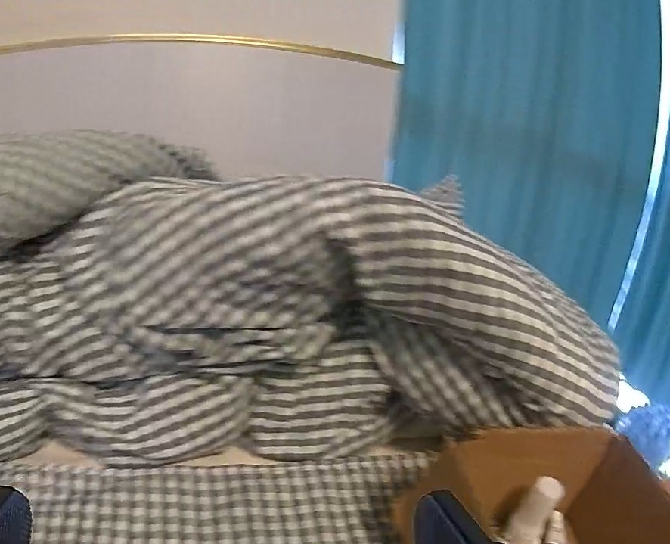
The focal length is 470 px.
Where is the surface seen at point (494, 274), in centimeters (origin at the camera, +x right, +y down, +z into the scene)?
(16.5, -0.3, 46.4)

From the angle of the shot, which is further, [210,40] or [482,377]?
[210,40]

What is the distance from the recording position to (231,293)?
1.571ft

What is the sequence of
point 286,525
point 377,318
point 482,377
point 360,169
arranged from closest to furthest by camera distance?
point 286,525
point 482,377
point 377,318
point 360,169

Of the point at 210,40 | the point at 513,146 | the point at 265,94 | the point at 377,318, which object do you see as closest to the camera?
the point at 377,318

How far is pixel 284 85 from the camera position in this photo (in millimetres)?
1279

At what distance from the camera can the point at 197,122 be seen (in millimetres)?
1234

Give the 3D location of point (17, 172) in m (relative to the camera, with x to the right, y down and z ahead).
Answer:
(-0.337, -0.126, 0.422)

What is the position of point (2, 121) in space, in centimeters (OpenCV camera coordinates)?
(-87.9, -47.5, 102.1)

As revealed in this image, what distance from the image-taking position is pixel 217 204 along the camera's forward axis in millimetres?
462

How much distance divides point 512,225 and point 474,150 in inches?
14.65

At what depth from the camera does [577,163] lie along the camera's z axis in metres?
1.811

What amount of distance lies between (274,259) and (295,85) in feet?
3.230

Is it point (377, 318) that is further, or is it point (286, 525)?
point (377, 318)

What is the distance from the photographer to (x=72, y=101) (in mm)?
1084

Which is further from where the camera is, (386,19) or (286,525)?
(386,19)

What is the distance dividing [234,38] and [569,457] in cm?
123.6

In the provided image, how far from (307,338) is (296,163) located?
36.98 inches

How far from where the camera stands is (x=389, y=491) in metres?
0.532

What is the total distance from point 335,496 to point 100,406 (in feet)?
0.996

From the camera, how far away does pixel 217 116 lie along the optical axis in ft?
4.089

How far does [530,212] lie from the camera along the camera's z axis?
71.91 inches

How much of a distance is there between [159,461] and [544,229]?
1.842 meters
